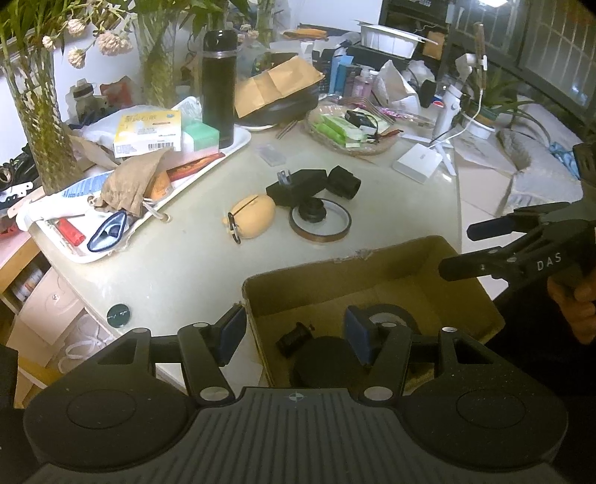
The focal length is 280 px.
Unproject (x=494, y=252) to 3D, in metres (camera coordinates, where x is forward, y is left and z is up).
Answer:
(0.153, -0.135, -0.003)

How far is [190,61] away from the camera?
863 mm

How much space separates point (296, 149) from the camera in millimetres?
548

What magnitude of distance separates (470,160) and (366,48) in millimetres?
722

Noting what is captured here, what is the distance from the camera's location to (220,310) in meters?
0.293

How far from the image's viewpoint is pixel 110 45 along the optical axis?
0.156m

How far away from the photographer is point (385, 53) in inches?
29.68

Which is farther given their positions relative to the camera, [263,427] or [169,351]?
[169,351]

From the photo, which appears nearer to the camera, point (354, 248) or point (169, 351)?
point (169, 351)

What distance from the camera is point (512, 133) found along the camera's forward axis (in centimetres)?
131.6

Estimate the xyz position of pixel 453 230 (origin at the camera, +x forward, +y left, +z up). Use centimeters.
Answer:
(43.8, -28.2, 3.3)

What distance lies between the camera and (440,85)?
102.2 cm

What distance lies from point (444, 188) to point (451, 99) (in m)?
0.242

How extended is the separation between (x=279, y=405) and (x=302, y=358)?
0.574ft

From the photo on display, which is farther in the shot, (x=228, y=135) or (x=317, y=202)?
(x=228, y=135)

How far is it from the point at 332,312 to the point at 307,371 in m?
0.095

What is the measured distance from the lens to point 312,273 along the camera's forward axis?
0.259 meters

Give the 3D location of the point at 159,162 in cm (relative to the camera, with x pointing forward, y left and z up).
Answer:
(33.4, 18.7, 11.8)

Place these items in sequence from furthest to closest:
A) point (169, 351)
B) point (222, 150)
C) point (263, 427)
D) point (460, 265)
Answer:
point (222, 150) → point (460, 265) → point (169, 351) → point (263, 427)

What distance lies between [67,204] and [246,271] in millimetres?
309

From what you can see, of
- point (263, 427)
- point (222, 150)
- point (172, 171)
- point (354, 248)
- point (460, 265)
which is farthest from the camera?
point (222, 150)

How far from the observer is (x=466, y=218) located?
1.246m

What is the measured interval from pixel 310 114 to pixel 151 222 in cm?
44.7
